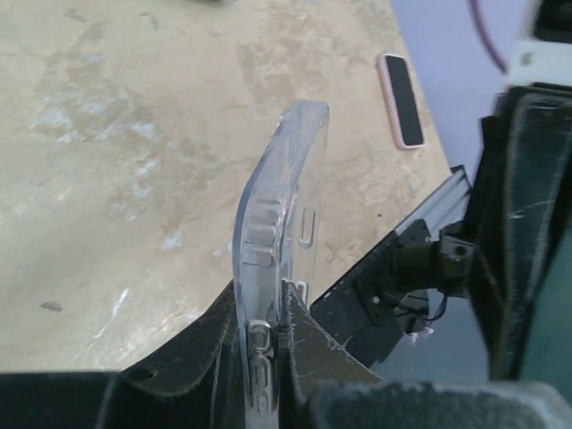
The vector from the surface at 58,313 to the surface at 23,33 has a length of 21.5 cm.
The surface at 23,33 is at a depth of 32.6 cm.
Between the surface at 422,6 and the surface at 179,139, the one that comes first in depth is the surface at 179,139.
